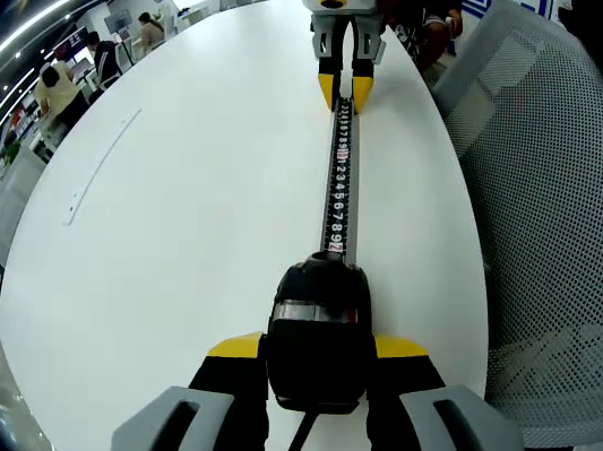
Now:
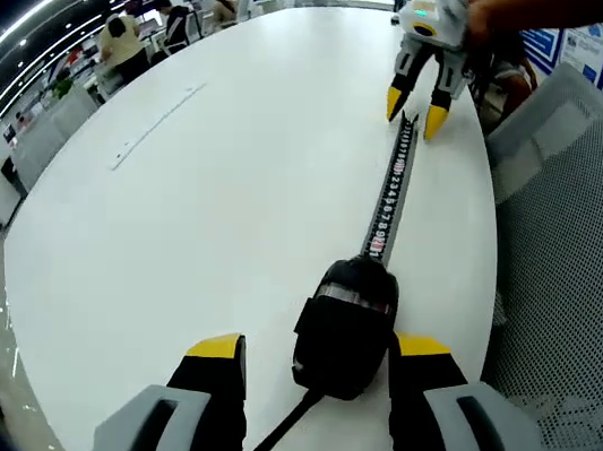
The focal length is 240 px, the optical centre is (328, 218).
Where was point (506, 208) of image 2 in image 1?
[468, 158]
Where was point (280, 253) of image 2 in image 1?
[239, 269]
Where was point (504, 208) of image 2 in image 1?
[466, 159]
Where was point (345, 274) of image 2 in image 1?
[300, 285]
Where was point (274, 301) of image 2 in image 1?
[245, 320]
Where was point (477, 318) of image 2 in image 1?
[465, 285]
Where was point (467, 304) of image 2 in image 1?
[451, 273]
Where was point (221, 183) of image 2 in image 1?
[168, 210]
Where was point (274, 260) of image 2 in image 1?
[235, 277]
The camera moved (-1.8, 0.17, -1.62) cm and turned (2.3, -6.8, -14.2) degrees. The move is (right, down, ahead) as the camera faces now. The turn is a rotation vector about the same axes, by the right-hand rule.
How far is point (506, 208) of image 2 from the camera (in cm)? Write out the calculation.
In image 1: (468, 158)
Lens distortion: too large to triangulate
Estimated depth: about 24.7 cm
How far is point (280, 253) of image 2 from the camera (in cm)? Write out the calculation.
In image 1: (239, 269)
Lens distortion: too large to triangulate
Estimated depth: about 21.5 cm
